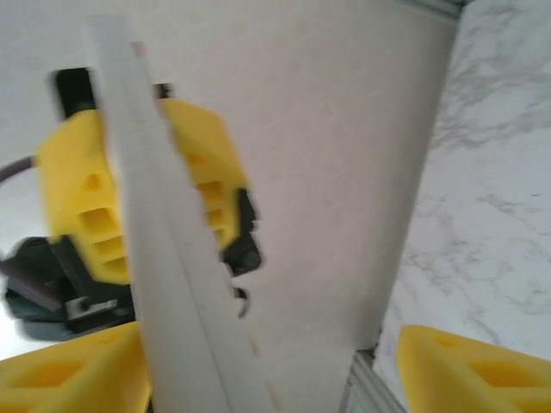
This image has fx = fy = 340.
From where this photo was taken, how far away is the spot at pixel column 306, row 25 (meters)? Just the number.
0.599
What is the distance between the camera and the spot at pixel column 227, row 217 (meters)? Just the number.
0.129
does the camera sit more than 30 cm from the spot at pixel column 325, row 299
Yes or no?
yes
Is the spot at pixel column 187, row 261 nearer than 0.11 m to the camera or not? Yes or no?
yes
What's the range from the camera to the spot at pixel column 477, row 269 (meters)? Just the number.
0.479
